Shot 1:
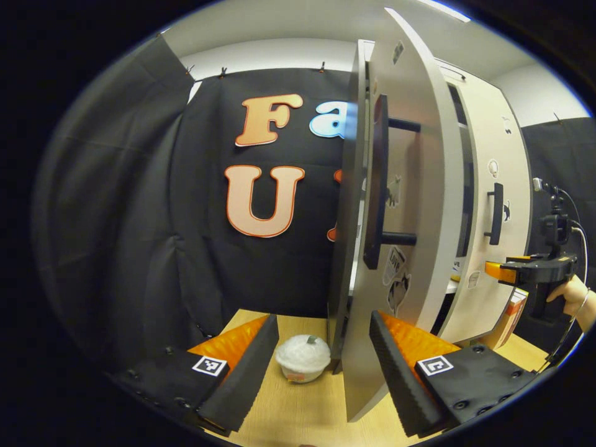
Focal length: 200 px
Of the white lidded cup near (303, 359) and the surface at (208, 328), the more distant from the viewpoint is the surface at (208, 328).
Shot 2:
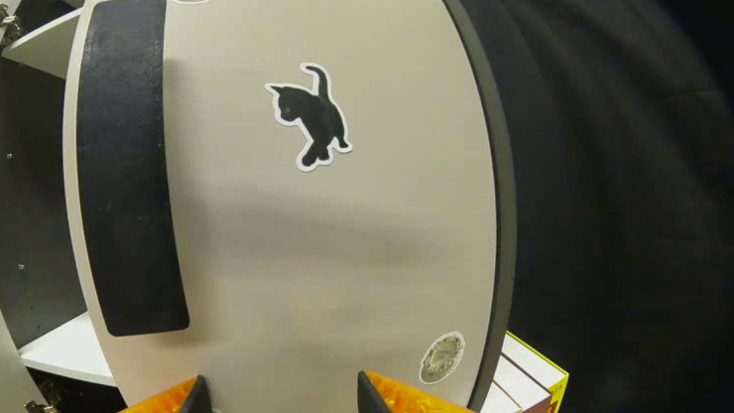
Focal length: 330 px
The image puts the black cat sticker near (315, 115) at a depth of 13.5 centimetres.
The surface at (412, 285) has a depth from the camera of 15.8 centimetres.
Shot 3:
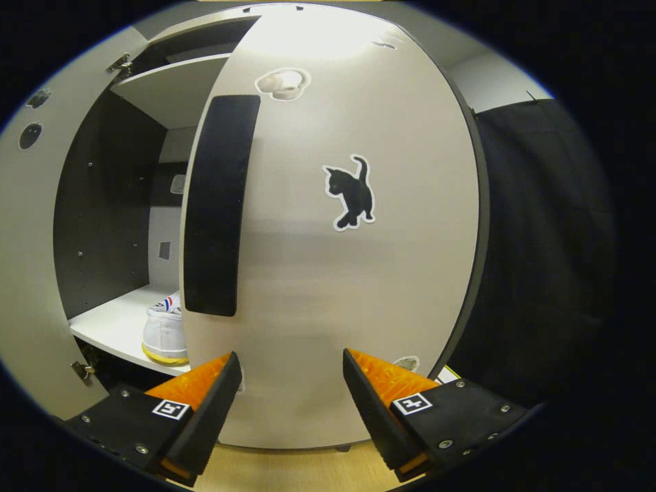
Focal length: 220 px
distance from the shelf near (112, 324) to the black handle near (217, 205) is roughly 31.4 centimetres
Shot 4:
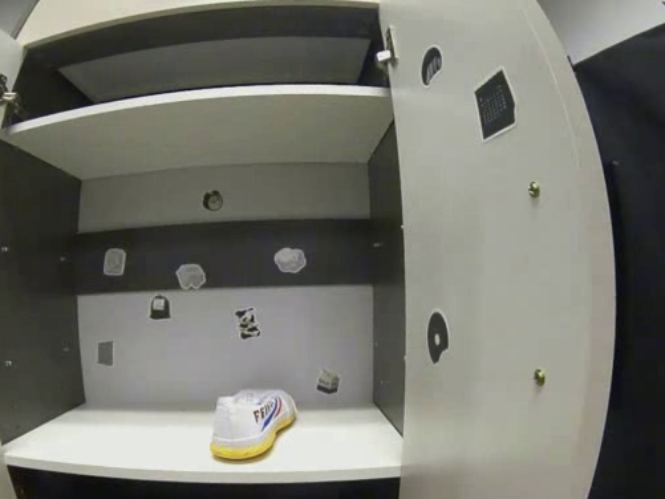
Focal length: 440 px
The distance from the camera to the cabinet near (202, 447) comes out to 43.0 centimetres.
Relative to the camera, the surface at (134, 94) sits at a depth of 67.8 centimetres.
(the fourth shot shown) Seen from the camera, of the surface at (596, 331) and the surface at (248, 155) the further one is the surface at (248, 155).
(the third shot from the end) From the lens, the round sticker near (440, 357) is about 17.2 centimetres away.
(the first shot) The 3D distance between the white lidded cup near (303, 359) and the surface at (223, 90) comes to 125.4 centimetres.
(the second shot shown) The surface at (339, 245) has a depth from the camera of 14.1 centimetres.
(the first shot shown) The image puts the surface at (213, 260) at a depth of 83.7 centimetres.
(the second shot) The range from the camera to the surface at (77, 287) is 32.3 centimetres.
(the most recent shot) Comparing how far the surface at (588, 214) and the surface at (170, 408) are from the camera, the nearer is the surface at (588, 214).
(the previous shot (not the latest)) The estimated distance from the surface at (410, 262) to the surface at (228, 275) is 12.7 centimetres.
